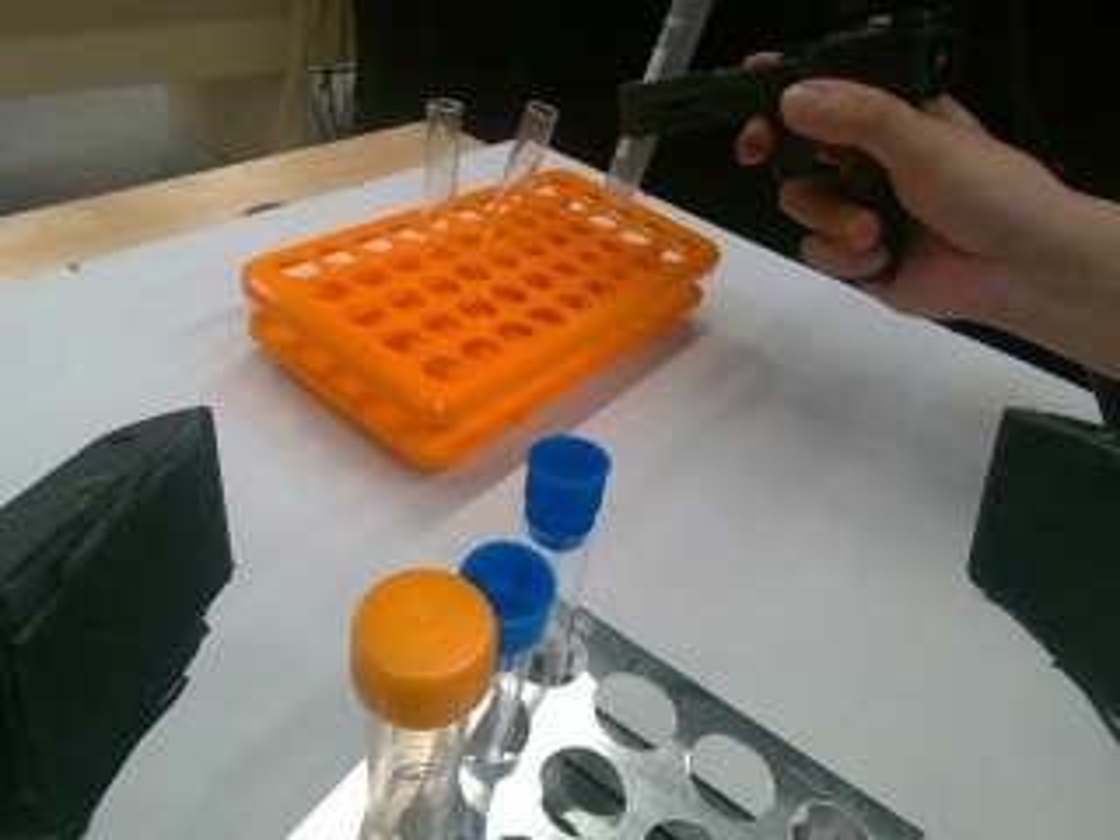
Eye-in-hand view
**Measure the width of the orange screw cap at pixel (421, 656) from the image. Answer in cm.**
2.0 centimeters

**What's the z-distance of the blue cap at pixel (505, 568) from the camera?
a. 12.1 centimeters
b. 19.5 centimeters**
a

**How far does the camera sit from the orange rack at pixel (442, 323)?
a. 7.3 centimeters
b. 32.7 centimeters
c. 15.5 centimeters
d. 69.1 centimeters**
b

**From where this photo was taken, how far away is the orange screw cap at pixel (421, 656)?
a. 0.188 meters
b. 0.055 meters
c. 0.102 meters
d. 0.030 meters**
c

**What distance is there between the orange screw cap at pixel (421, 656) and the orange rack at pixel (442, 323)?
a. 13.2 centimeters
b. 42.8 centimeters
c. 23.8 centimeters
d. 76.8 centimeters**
c

